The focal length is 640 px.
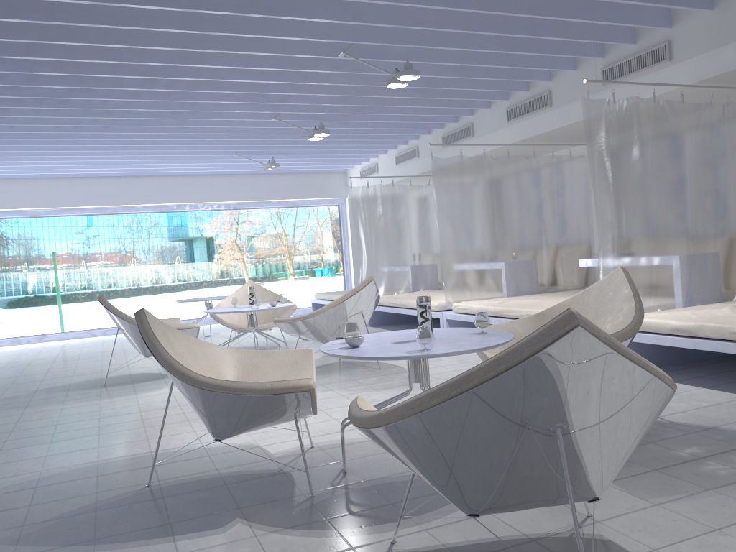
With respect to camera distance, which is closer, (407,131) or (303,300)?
(407,131)

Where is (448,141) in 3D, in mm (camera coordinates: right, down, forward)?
(1004, -1664, 7913)

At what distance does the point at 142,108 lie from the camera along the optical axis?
19.7 ft

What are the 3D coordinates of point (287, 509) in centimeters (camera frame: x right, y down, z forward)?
(-30, 86, 234)

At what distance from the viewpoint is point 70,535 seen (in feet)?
7.40

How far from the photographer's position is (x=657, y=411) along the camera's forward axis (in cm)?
163

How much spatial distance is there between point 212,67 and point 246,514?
3.96 m

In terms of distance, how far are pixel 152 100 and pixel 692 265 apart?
4661 millimetres

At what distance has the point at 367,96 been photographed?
20.2 ft

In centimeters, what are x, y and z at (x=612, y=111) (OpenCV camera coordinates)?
(166, -112, 435)

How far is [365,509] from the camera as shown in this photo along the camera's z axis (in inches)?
90.0

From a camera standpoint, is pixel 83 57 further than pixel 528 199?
No

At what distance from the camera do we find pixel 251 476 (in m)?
2.75

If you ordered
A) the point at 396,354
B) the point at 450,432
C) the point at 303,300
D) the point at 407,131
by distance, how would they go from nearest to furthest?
the point at 450,432
the point at 396,354
the point at 407,131
the point at 303,300

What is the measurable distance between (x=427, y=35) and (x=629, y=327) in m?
2.90

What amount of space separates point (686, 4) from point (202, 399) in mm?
4162

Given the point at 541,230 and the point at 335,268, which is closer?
the point at 541,230

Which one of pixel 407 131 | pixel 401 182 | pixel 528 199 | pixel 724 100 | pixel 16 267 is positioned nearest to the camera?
pixel 724 100

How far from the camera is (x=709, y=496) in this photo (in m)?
2.18

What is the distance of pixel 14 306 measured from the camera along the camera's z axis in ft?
35.7

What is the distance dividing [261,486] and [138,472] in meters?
0.69

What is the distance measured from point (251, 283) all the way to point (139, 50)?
9.90 ft

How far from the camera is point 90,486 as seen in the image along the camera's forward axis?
9.06 feet
